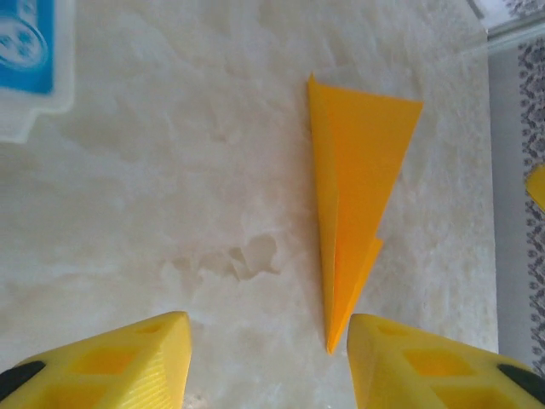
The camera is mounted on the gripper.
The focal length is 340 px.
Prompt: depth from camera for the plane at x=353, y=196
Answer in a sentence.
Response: The scene depth at the plane at x=353, y=196 is 0.249 metres.

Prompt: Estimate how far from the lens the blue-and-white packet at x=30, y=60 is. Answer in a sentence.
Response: Seen from the camera, the blue-and-white packet at x=30, y=60 lies at a depth of 0.133 metres.

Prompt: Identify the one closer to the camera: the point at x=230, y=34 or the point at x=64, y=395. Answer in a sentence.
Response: Depth-wise, of the point at x=230, y=34 and the point at x=64, y=395, the nearer is the point at x=64, y=395.

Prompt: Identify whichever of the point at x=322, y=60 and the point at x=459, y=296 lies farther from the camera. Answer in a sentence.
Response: Between the point at x=322, y=60 and the point at x=459, y=296, the object deeper in the scene is the point at x=459, y=296.

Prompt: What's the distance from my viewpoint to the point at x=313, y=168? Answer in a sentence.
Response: The camera is separated from the point at x=313, y=168 by 0.258 metres.

